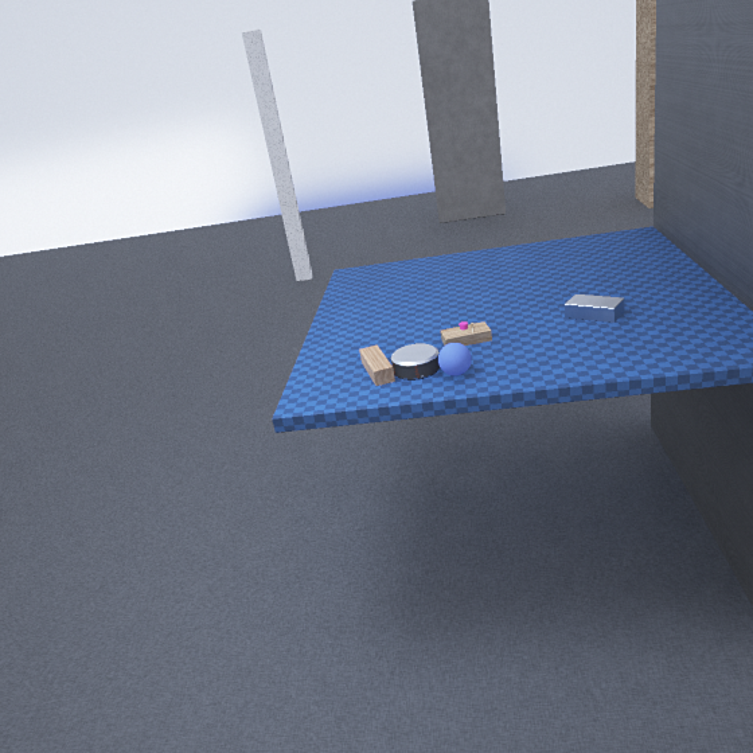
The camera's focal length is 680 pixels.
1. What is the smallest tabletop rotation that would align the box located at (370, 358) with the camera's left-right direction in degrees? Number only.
76
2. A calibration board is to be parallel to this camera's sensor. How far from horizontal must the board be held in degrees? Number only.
65
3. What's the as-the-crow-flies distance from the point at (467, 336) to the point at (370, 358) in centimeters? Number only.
19
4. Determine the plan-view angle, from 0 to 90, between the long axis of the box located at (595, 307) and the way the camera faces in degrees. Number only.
48
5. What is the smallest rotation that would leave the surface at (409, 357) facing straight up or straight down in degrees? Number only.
2
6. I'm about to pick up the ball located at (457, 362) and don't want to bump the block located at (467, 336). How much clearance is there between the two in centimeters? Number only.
8
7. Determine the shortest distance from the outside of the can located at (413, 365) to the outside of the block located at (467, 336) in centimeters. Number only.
5
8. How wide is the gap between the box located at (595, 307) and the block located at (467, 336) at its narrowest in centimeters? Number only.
15
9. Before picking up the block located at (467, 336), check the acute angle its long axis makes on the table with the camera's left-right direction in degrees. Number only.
7
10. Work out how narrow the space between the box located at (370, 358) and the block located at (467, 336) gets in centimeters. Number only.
12
